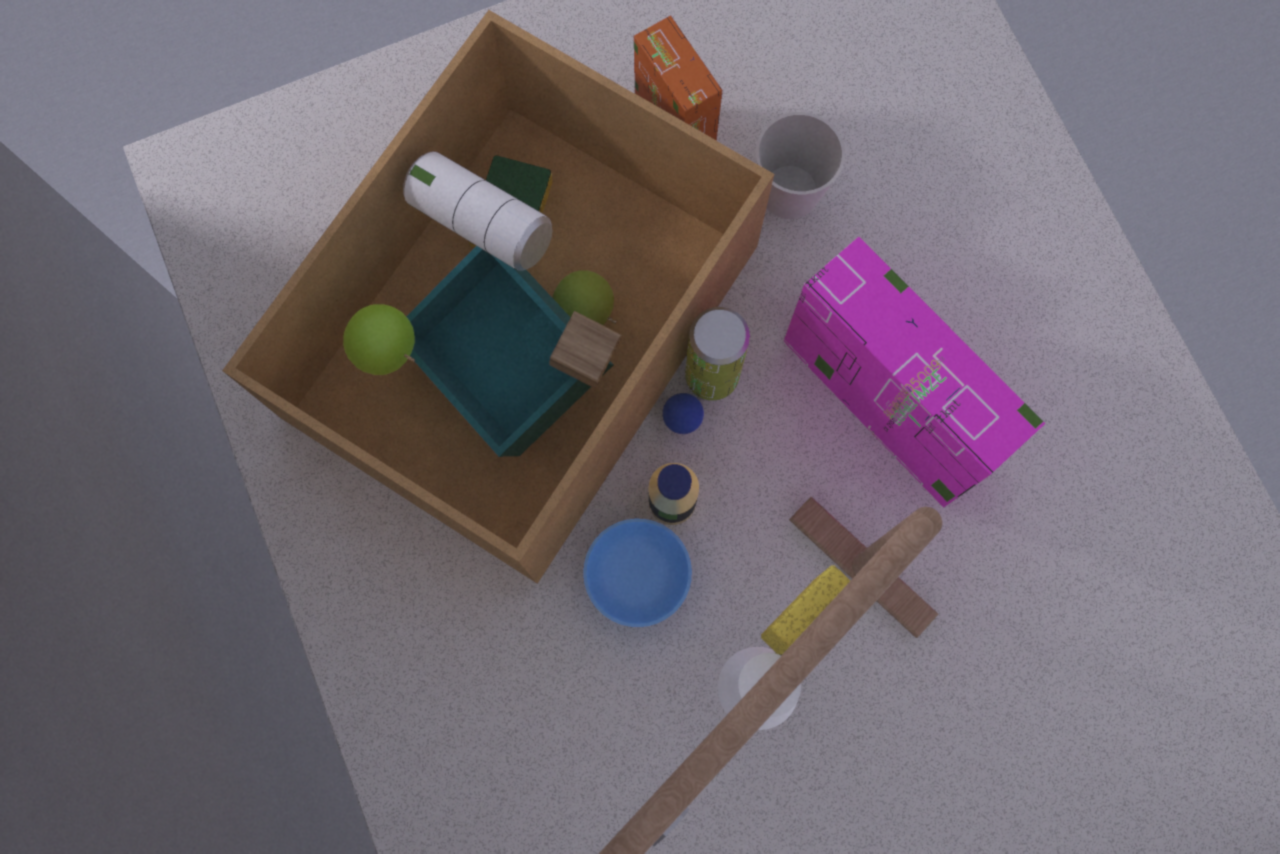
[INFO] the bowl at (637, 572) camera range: 116 centimeters
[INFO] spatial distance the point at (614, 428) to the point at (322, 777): 62 centimeters
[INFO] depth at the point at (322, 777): 139 centimeters
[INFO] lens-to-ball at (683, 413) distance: 116 centimeters
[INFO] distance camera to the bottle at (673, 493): 107 centimeters
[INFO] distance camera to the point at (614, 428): 106 centimeters
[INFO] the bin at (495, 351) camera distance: 117 centimeters
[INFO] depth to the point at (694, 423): 116 centimeters
